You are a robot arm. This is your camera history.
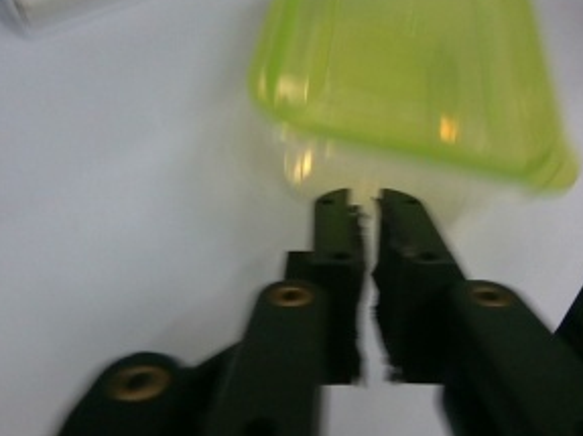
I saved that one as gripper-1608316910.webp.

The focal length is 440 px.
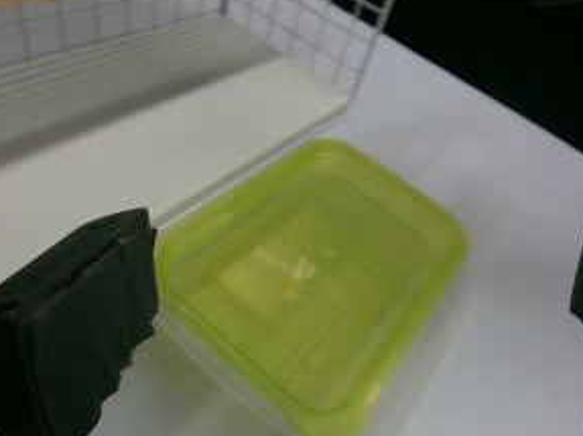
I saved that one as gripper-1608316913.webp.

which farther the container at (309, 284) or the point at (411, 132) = point at (411, 132)
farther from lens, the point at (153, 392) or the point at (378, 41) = point at (378, 41)
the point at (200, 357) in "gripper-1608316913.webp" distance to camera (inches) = 8
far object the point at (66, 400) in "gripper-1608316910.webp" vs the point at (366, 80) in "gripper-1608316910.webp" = point at (366, 80) in "gripper-1608316910.webp"
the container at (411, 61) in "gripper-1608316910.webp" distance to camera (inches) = 9
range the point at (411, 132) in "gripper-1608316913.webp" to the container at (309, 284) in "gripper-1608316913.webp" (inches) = 8
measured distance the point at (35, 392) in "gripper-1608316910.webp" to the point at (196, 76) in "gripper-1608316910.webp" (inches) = 5
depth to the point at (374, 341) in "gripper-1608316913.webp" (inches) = 9
